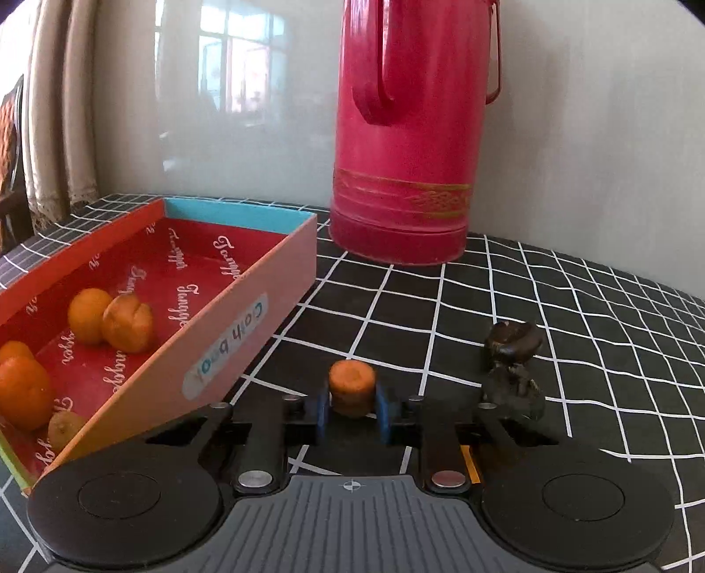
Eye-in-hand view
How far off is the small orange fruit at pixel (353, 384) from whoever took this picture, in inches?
5.2 inches
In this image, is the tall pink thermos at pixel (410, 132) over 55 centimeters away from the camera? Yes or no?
no
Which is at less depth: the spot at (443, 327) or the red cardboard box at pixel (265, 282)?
the red cardboard box at pixel (265, 282)
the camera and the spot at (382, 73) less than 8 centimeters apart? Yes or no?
no
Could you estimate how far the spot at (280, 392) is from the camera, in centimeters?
16.9 centimeters
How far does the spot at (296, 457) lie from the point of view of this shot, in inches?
5.4 inches
